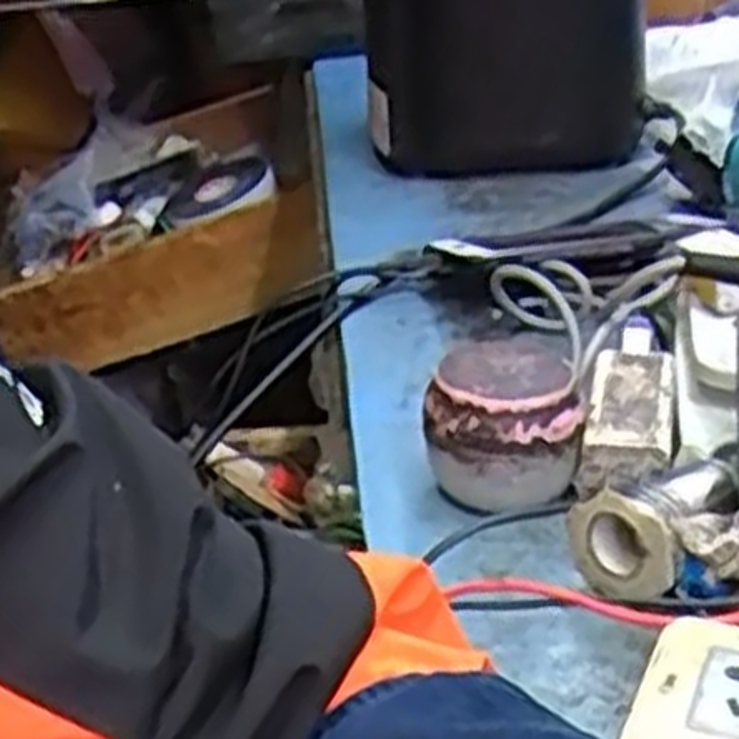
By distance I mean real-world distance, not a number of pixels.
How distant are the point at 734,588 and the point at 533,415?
10.3 centimetres

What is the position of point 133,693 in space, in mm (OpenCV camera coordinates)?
(-50, 69, 281)

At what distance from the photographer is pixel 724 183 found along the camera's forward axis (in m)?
0.78

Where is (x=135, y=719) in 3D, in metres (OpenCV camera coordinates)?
(-0.050, 0.074, 0.282)

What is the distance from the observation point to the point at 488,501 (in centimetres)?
52.1

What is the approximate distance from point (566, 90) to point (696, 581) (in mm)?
493

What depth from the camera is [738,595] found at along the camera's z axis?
439 mm

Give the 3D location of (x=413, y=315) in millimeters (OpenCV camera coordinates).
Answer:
(23, -28, 704)

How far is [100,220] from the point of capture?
1.32 meters

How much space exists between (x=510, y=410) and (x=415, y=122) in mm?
393

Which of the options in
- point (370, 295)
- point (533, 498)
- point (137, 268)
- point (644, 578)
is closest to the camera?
point (644, 578)

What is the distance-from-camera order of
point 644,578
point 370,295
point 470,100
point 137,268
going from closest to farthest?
point 644,578 → point 370,295 → point 470,100 → point 137,268

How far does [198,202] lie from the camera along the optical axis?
1.29 m

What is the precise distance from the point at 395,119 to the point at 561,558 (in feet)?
1.46

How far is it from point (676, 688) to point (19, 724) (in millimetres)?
200

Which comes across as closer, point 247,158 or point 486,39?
point 486,39

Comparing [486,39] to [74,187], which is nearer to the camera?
[486,39]

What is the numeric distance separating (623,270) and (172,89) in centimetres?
126.2

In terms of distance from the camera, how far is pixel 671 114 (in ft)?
2.94

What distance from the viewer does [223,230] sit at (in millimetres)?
1198

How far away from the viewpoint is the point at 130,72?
74.09 inches

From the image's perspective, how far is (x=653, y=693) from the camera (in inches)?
15.29

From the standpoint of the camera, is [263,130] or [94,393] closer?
[94,393]
